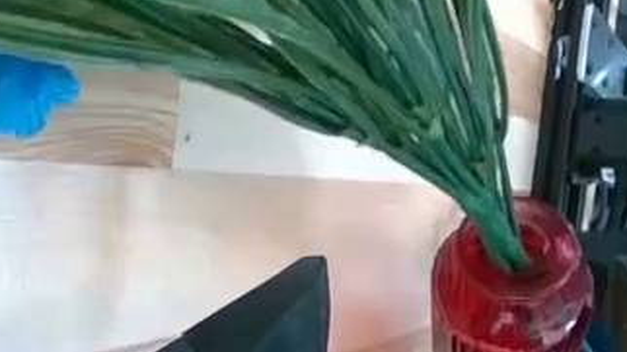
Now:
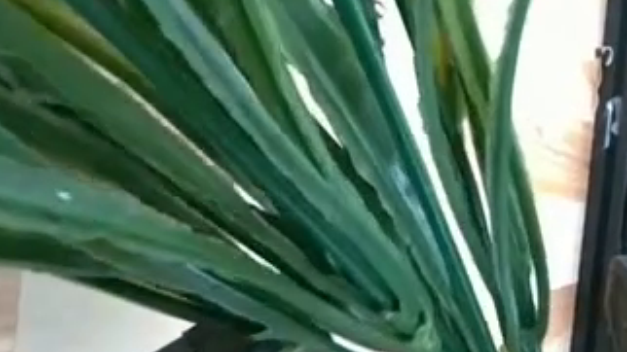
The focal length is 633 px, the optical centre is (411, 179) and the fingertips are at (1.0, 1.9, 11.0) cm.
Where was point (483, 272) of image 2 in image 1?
[466, 90]
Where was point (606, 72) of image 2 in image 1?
[558, 15]
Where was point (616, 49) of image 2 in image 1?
out of view
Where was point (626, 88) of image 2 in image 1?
[573, 28]
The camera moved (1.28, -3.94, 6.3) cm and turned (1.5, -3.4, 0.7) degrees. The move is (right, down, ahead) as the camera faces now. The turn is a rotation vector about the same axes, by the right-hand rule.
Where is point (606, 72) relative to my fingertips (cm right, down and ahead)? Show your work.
Match in image 1: (558, 15)
Lens distortion: small
Without the rotation = (558, 15) rotated by (-1.5, 3.4, -0.7) degrees = (595, 28)
Shift in y = 28 - 72 = -44 px
Pixels from centre = 28 - 179 = -151 px
Depth = (focal length * move down - pixels from centre * move ahead) / shift = (633 * (-3.94) - (-151) * 6.3) / (-44) = (-2494.02 - (-951.3)) / (-44) = -1542.72 / (-44) = 35.1 cm
Right of the camera = (x - centre x) * depth / focal length = (606 - 411) * 35.1 / 633 = 10.8 cm
Down from the camera = (y - centre y) * depth / focal length = (72 - 179) * 35.1 / 633 = -5.9 cm
From the fingertips = (right, down, depth) - fingertips = (10.8, -5.9, 35.1) - (1.0, 1.9, 11.0) = (9.8, -7.8, 24.1) cm
If I closed now, would that point be between the fingertips? no
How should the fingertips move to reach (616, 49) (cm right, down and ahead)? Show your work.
Match in image 1: out of view, so can't triangulate
Estimated depth ~ 34.1 cm
Right of the camera = (x - centre x) * depth / focal length = (616 - 411) * 34.1 / 633 = 11.0 cm
Down from the camera = (y - centre y) * depth / focal length = (49 - 179) * 34.1 / 633 = -7.0 cm
From the fingertips = (right, down, depth) - fingertips = (11.0, -7.0, 34.1) - (1.0, 1.9, 11.0) = (10.0, -8.9, 23.1) cm
If I closed now, would that point be between the fingertips? no
